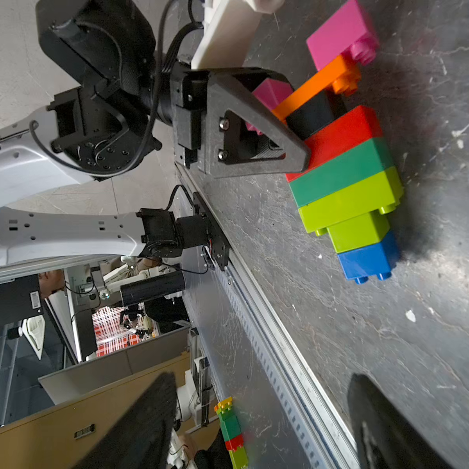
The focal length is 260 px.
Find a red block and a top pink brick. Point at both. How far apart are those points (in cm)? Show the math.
Red block: pixel (356, 127), depth ~ 16.1 cm
Top pink brick: pixel (346, 34), depth ~ 15.4 cm
Offset across the image ~ 4.8 cm
Depth offset = 16.1 - 15.4 = 0.7 cm
Straight-line distance = sqrt(offset across the image**2 + depth offset**2) = sqrt(4.8**2 + 0.7**2) = 4.9 cm
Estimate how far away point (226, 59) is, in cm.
19.7
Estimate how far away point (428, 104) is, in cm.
16.0
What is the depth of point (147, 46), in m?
0.211
